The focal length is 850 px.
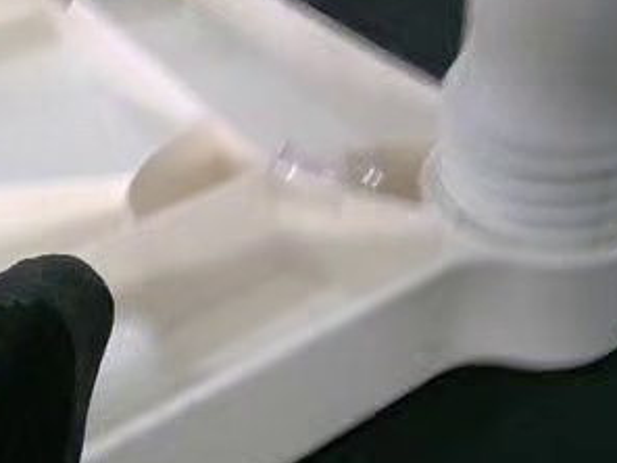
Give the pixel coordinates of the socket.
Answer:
(559,188)

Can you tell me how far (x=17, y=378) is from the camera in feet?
0.255

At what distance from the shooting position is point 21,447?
7.7cm

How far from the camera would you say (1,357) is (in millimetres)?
75

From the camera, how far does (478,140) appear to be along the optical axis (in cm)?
18.4

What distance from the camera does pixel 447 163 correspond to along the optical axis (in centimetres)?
19.3

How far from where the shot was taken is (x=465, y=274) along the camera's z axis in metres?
0.189

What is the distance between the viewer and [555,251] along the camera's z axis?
0.186 metres

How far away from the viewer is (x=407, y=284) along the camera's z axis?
0.596ft
